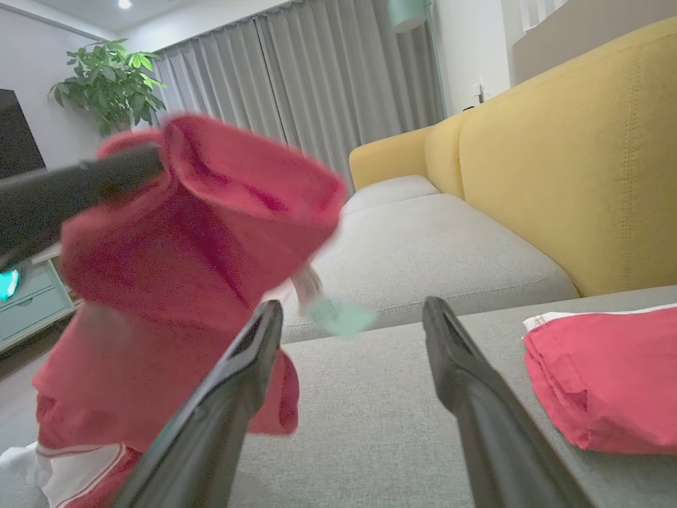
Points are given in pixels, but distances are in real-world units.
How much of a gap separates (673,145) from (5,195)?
0.644 m

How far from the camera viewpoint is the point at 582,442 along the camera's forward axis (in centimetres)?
19.2

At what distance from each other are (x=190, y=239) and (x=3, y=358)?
279.6 cm

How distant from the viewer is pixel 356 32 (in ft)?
11.198

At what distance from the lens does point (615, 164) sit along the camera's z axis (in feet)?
1.592

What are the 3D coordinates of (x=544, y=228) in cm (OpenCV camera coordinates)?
(42.7, -5.2, 71.6)

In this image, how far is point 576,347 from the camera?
0.250 m

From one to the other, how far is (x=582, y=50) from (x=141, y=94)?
10.570ft

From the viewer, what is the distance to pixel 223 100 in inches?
146.82

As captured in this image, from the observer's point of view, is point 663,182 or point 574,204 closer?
point 663,182

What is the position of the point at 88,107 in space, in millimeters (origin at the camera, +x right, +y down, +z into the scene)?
(-2110, -1233, 3041)

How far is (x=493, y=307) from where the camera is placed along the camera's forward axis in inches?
22.43

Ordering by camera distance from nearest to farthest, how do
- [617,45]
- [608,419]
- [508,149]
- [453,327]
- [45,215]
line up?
[453,327]
[45,215]
[608,419]
[617,45]
[508,149]

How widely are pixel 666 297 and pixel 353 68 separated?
3624 millimetres

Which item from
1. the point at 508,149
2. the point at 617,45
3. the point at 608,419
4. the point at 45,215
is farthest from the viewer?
the point at 508,149

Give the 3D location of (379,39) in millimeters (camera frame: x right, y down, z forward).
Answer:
(382, -2009, 3402)

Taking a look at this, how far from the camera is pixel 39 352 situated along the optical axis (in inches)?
78.09

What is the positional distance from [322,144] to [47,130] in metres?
2.282

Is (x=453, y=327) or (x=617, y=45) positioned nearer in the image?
(x=453, y=327)

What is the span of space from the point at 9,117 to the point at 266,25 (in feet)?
7.479

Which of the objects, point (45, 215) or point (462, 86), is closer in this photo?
point (45, 215)

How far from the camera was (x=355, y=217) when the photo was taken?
144.6cm

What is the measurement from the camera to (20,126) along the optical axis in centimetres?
239.6
